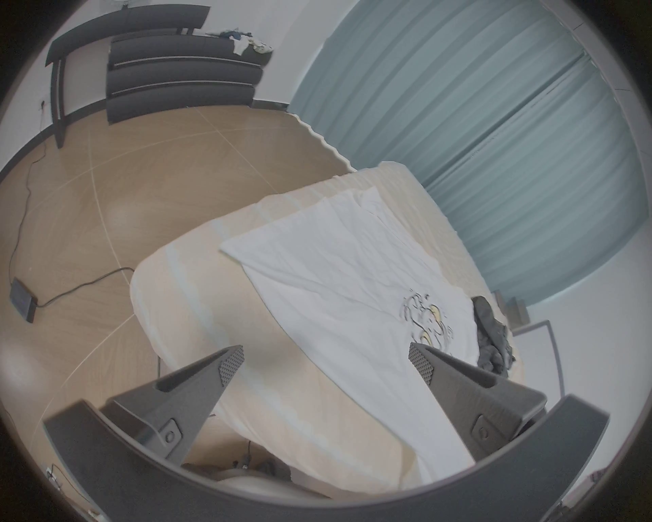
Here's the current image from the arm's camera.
Between the surface at (207, 266) and the surface at (323, 166), the one that comes first in depth is the surface at (207, 266).
In camera coordinates, the surface at (232, 133) has a depth of 0.946 m.
The distance separating the surface at (232, 133) and the surface at (474, 167) is roughly 1.805 m.
The range from the camera to the surface at (355, 273) is 0.310 m.
The direct distance between the surface at (355, 273) and the surface at (323, 166) works out to 1.307 m.
Along the camera's viewing axis, the surface at (469, 182) is 1.092 m out.
